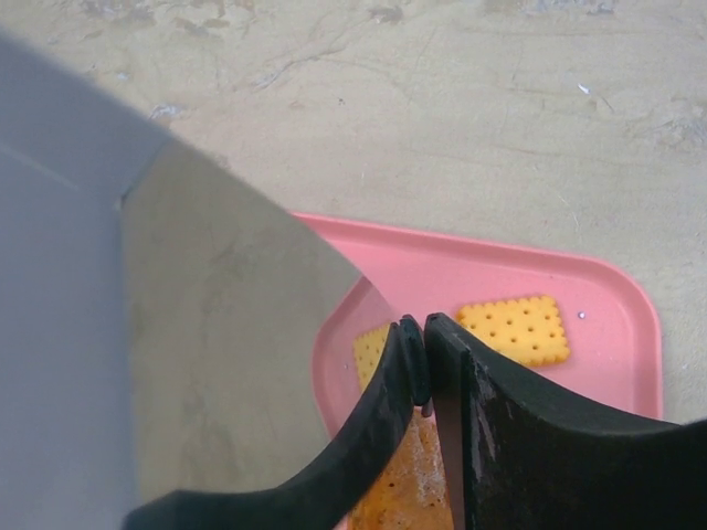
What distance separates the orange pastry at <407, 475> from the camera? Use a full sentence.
The orange pastry at <407, 475> is at a depth of 205 millimetres.
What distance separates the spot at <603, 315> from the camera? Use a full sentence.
The spot at <603, 315> is at a depth of 234 millimetres.
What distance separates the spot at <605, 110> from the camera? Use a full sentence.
The spot at <605, 110> is at a depth of 282 millimetres.
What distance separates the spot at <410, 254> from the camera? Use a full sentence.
The spot at <410, 254> is at a depth of 254 millimetres.
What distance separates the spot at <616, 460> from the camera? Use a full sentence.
The spot at <616, 460> is at a depth of 47 millimetres.
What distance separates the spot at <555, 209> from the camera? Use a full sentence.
The spot at <555, 209> is at a depth of 260 millimetres.
